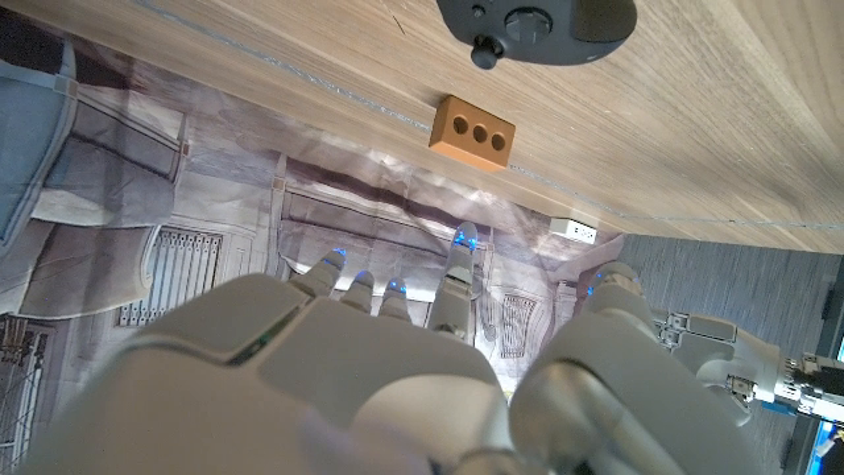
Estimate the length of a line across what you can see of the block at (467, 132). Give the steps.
Real size ≈ 10.6 cm
Edges: (434, 119), (511, 150)
Apparent size = √((511 − 434)² + (150 − 119)²) = 83 px
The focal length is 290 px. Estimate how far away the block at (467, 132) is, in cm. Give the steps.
Depth = focal length × real size / apparent size = 290 × 10.6 / 83 = 37.0 cm
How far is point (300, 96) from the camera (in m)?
0.484
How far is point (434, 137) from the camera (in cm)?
36.3
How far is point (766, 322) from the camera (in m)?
1.244
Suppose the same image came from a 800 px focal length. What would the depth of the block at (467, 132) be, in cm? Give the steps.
Depth = focal length × real size / apparent size = 800 × 10.6 / 83 = 102.2 cm
